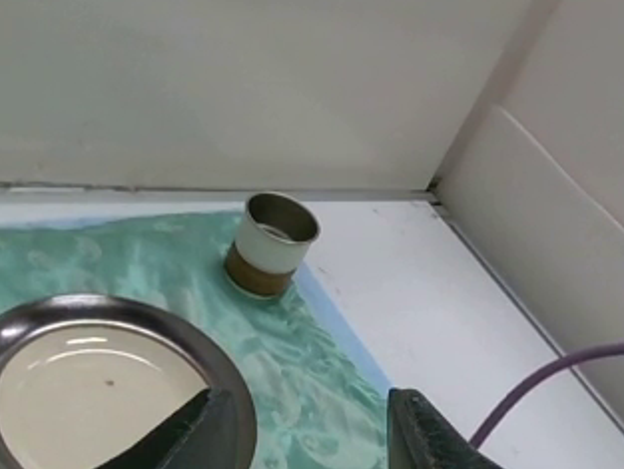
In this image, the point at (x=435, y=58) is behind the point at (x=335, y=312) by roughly 166 millimeters.
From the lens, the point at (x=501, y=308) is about 959 millimeters away.
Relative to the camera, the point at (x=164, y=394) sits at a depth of 621 millimeters.
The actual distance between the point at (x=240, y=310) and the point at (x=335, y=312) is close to 123 millimeters.
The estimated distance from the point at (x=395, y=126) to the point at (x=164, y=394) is 532 millimeters.
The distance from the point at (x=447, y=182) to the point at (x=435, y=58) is 223 millimeters.
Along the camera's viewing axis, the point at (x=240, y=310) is 726 millimeters out.
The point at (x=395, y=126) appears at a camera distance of 1023 millimeters.
